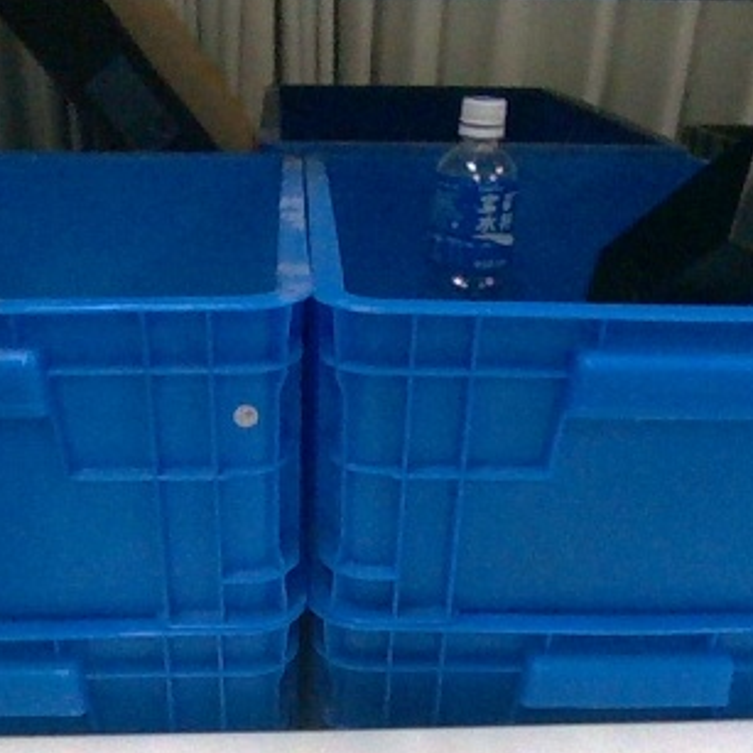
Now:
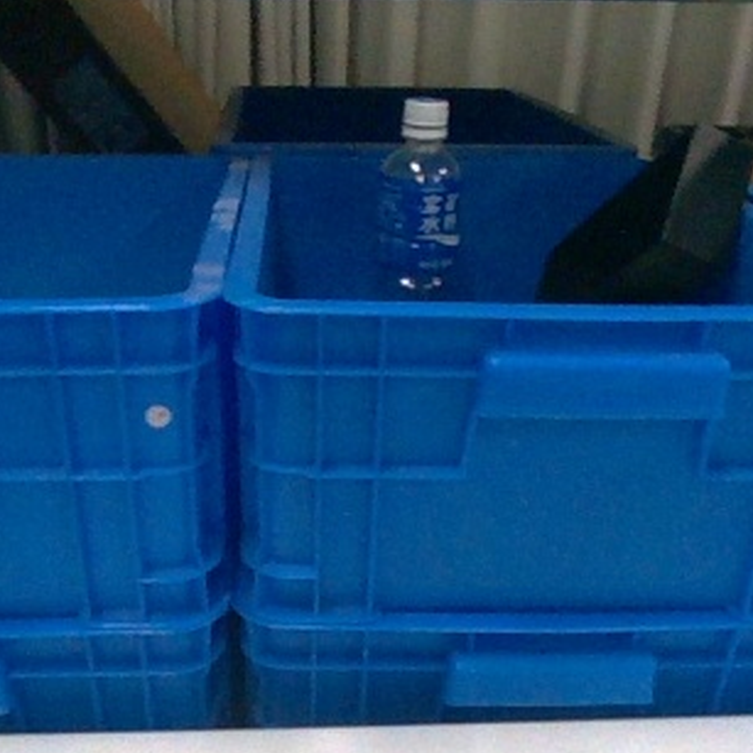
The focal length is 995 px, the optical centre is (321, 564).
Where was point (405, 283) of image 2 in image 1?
[458, 282]
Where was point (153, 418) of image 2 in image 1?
[240, 417]
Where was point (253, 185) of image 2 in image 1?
[312, 183]
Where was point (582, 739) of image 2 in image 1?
[659, 742]
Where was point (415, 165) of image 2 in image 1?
[472, 164]
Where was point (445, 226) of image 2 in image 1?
[501, 226]
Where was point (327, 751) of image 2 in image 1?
out of view
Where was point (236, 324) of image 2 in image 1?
[326, 324]
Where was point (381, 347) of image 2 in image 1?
[474, 347]
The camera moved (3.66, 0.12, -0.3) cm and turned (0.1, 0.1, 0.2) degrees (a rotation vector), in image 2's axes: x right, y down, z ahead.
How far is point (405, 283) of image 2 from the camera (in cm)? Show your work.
Same point in image 1: (458, 282)
Lens distortion: small
With the camera's turn undone = (458, 282) rotated by (-0.1, -0.1, -0.2) degrees = (455, 283)
Shift in x = 455 - 405 = 50 px
Pixels from centre = 455 - 321 = 134 px
Depth = (focal length * move right - pixels from centre * move ahead) / shift = (995 * 3.66 - 134 * (-0.3)) / 50 = (3641.7 - (-40.2)) / 50 = 3681.9 / 50 = 73.6 cm
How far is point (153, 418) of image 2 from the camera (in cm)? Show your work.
Same point in image 1: (240, 417)
Lens distortion: small
With the camera's turn undone = (240, 417) rotated by (-0.1, -0.1, -0.2) degrees = (238, 419)
Shift in x = 238 - 153 = 85 px
Pixels from centre = 238 - 321 = -83 px
Depth = (focal length * move right - pixels from centre * move ahead) / shift = (995 * 3.66 - (-83) * (-0.3)) / 85 = (3641.7 - 24.9) / 85 = 3616.8 / 85 = 42.6 cm
